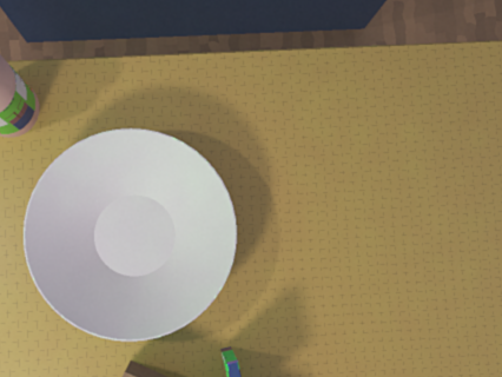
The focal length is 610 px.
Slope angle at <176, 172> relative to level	41°
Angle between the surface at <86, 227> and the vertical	50°
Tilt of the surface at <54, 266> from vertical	49°
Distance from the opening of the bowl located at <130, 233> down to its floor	0.043 meters
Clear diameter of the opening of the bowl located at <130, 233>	0.171 meters
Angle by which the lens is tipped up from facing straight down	9°
